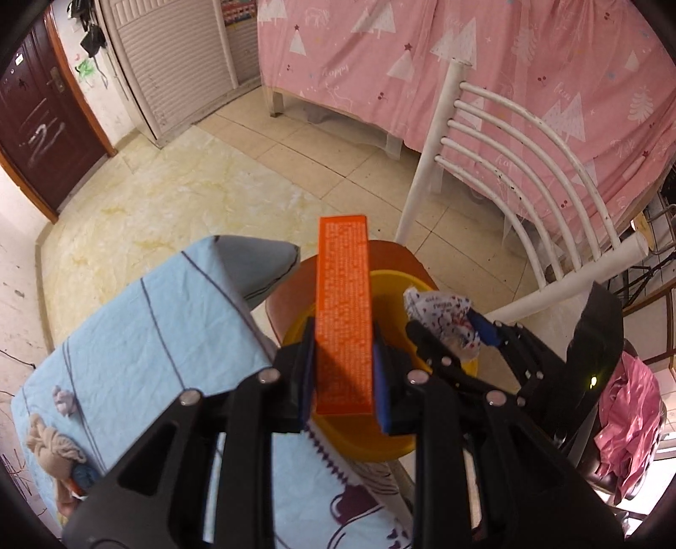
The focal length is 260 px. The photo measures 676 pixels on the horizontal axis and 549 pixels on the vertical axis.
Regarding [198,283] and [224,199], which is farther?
[224,199]

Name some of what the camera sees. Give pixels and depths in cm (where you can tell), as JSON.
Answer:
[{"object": "yellow basin", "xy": [380, 439], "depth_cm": 24.3}, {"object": "long orange box", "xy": [344, 295], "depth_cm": 11.0}, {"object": "pink curtain", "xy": [503, 56]}, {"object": "light blue cloth", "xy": [148, 320], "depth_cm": 18.6}, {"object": "stuffed toy", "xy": [50, 443]}, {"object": "brown chair seat", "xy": [392, 257], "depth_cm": 59.3}]

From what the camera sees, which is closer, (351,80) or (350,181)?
(351,80)

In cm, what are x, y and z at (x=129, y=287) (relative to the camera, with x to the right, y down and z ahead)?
(-21.7, 2.1, 19.9)

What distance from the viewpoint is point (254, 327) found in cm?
19.7

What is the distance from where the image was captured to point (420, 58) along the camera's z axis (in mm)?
748

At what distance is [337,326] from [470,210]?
1296 mm

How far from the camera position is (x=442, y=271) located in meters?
1.041

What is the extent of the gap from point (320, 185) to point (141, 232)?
1024 mm

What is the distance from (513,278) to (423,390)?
1.232 m

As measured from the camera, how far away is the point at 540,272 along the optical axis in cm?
30.3

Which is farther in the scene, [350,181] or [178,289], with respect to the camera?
[350,181]

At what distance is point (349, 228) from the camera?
0.398ft

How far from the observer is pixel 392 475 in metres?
0.270

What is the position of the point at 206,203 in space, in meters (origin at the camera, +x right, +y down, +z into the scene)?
(-0.693, -0.324, 1.180)

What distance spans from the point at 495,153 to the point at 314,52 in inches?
37.49

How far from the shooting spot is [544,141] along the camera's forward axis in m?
0.673

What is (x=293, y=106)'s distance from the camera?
151.8cm
